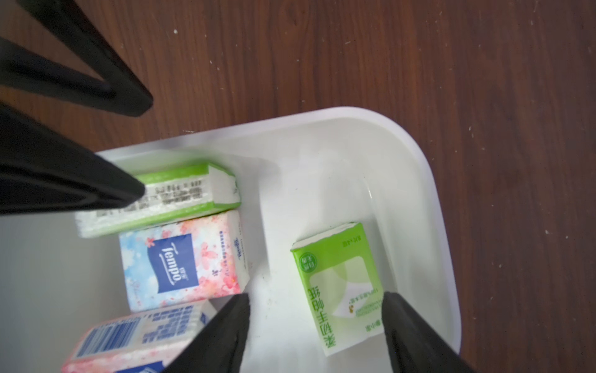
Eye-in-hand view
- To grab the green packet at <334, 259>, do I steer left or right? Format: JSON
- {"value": "right"}
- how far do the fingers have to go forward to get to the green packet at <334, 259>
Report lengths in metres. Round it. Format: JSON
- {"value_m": 0.05}
